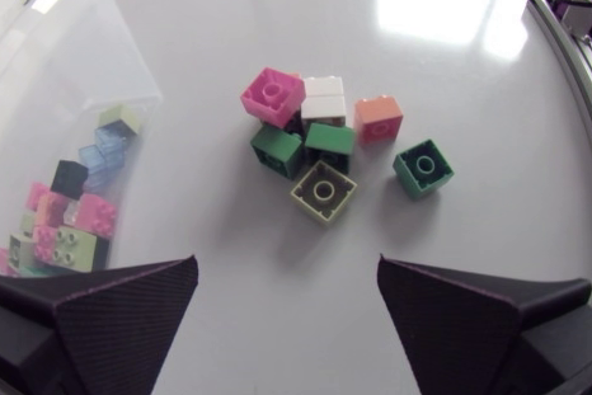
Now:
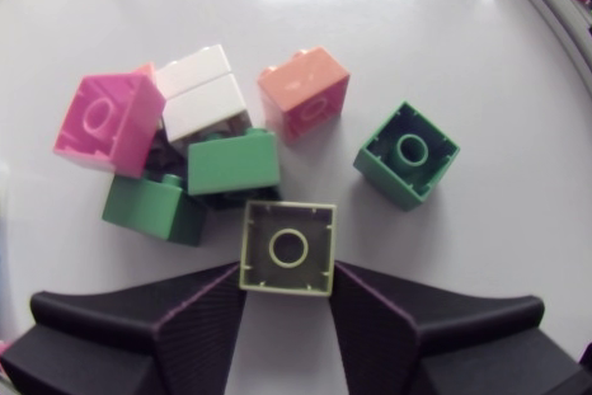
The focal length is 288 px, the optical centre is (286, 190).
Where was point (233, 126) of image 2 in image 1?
[335, 121]
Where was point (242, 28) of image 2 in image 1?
[354, 69]
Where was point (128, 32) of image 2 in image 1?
[279, 43]
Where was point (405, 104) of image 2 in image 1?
[430, 140]
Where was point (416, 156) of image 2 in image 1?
[426, 169]
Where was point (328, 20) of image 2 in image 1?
[408, 81]
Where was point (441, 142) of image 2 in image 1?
[444, 166]
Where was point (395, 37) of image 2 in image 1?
[447, 103]
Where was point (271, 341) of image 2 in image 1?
[312, 246]
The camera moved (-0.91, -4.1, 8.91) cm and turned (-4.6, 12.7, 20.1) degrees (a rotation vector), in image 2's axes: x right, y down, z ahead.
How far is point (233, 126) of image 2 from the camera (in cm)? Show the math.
In image 1: (335, 121)
Lens distortion: small
With the camera's turn undone = (335, 121) rotated by (4.6, -12.7, -20.1) degrees = (241, 95)
Shift in y = 95 − 126 = -31 px
Pixels from centre = 95 − 190 = -95 px
Depth = (focal length × move down − pixels from centre × move ahead) / shift = (288 × (-4.1) − (-95) × 8.91) / (-31) = (-1180.8 − (-846.45)) / (-31) = -334.35 / (-31) = 10.8 cm
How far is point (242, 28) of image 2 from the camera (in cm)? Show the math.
In image 1: (354, 69)
Lens distortion: too large to triangulate
Depth ≈ 15.1 cm
